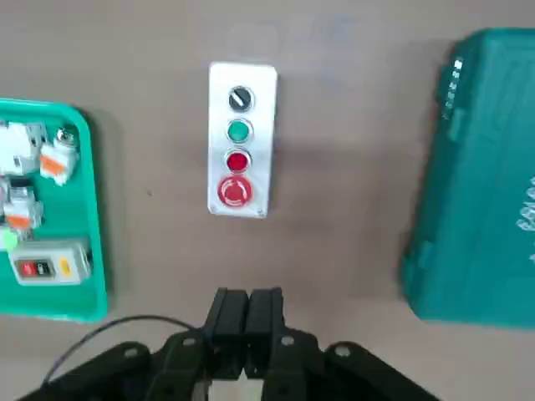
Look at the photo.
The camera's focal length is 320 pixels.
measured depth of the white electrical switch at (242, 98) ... 335 millimetres
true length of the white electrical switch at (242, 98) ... 167 millimetres
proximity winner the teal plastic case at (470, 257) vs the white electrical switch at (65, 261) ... The teal plastic case
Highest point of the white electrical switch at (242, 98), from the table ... 84 millimetres
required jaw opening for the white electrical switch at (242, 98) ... 71 millimetres
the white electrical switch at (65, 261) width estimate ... 64 millimetres
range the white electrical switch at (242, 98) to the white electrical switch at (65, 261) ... 345 millimetres
